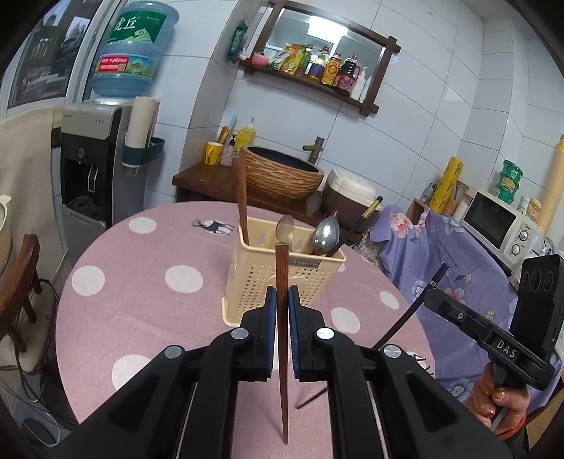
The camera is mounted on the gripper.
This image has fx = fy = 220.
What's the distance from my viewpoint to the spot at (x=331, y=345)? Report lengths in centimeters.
Its depth is about 7.1 centimeters.

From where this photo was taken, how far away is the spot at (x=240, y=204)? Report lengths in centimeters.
About 25.6 centimeters.

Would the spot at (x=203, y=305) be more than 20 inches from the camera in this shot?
No.

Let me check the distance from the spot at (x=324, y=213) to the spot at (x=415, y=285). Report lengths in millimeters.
roughly 600 millimeters

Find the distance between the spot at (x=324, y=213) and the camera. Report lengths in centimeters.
The depth is 85.1 centimeters.

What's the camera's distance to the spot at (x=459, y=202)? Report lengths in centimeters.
Maybe 92.8 centimeters.

